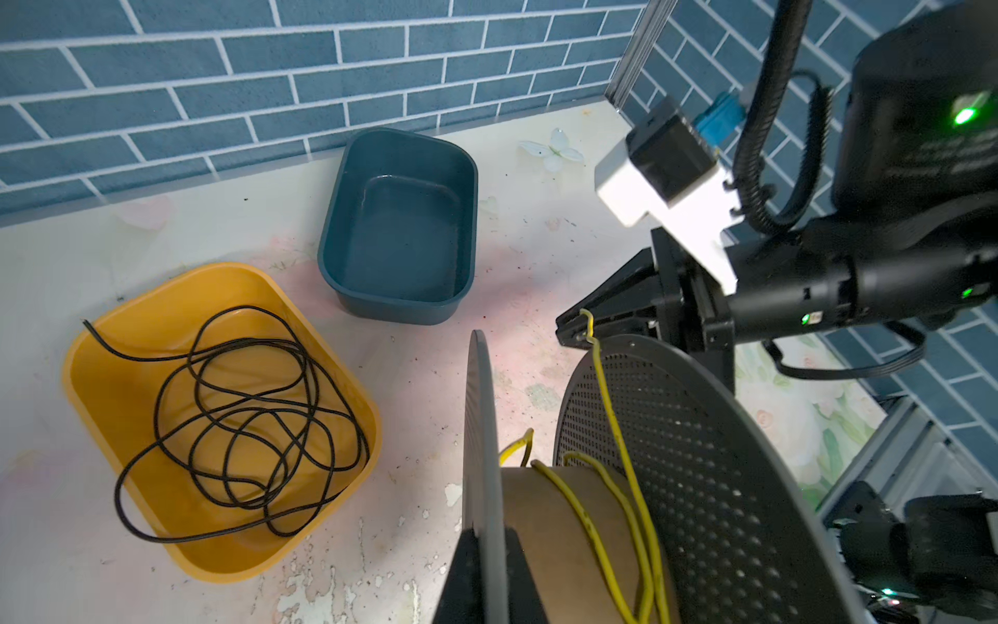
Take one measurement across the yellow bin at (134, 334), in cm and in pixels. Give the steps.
Actual size ≈ 24.4 cm
Edges: (121, 305), (308, 533)
Apparent size = √((308 - 121)² + (533 - 305)²) = 295 px
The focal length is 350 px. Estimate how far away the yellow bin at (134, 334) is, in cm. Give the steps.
Depth = focal length × actual size / apparent size = 350 × 24.4 / 295 = 28.9 cm
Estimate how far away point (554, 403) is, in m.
0.422
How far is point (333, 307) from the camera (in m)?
0.411
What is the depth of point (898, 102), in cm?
13.0
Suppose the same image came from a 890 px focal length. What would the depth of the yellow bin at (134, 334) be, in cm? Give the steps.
Depth = focal length × actual size / apparent size = 890 × 24.4 / 295 = 73.6 cm
